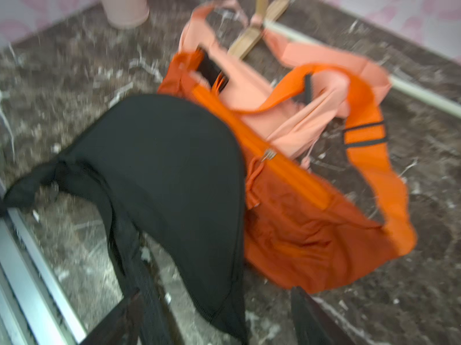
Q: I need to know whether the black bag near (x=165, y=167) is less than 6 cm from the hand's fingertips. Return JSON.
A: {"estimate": false}
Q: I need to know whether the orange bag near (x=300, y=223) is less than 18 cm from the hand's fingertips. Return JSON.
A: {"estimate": true}
